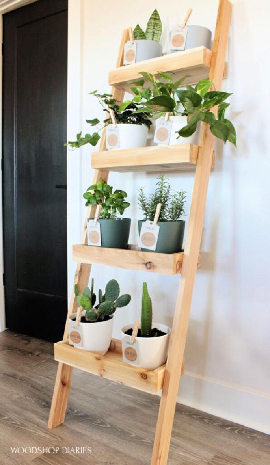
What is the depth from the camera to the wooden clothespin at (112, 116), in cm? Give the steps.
Edges: (110, 108), (115, 127)
Real span parallel to the image plane: about 7.6 cm
Apparent span = sqrt((115 - 110)^2 + (127 - 108)^2) = 20 px
Focal length: about 400 px
Distance = focal length * real span / apparent span = 400 * 7.6 / 20 = 152.0 cm
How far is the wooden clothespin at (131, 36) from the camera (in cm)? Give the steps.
Edges: (130, 27), (132, 43)
Real span parallel to the image plane: about 6.7 cm
Apparent span = sqrt((132 - 130)^2 + (43 - 27)^2) = 16 px
Distance = focal length * real span / apparent span = 400 * 6.7 / 16 = 167.5 cm
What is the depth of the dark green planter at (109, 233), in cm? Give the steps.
Edges: (86, 232), (129, 232)
Real span parallel to the image plane: about 16.8 cm
Apparent span = 129 - 86 = 43 px
Distance = focal length * real span / apparent span = 400 * 16.8 / 43 = 156.3 cm
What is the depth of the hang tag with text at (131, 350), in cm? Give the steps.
Edges: (129, 336), (130, 364)
Real span parallel to the image plane: about 10.1 cm
Apparent span = sqrt((130 - 129)^2 + (364 - 336)^2) = 28 px
Distance = focal length * real span / apparent span = 400 * 10.1 / 28 = 144.3 cm
